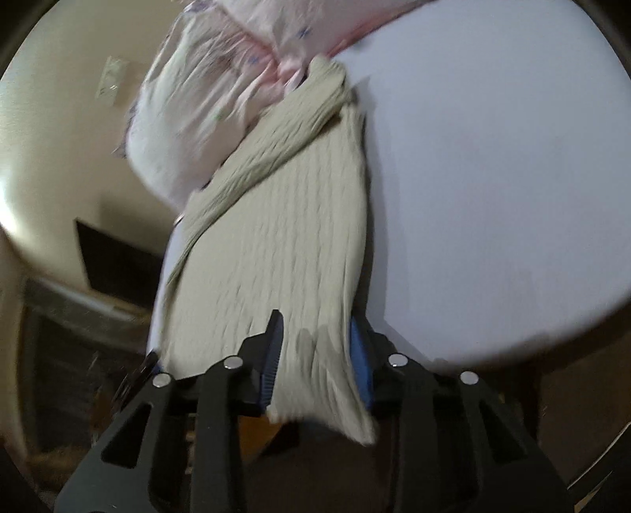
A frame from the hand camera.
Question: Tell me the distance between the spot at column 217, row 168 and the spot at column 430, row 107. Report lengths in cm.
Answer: 46.1 cm

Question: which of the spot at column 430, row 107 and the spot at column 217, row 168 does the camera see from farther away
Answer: the spot at column 217, row 168

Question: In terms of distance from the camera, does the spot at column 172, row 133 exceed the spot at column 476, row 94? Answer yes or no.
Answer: yes

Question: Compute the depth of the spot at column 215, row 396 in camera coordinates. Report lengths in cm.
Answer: 6.2 cm

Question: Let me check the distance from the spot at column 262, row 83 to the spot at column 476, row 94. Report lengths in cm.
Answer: 36.5 cm

